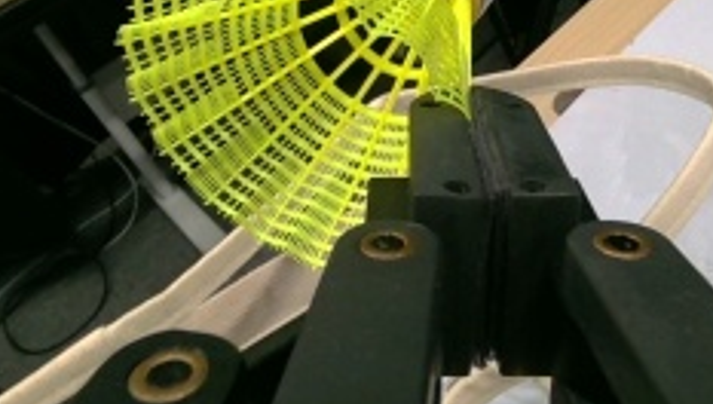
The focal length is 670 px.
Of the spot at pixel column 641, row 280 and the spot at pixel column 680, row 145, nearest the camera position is the spot at pixel column 641, row 280.
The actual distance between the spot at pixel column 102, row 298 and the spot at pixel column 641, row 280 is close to 166 cm.
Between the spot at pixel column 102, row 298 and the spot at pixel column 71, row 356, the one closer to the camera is the spot at pixel column 71, row 356.
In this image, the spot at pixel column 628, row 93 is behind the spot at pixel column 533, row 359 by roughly 40 cm.
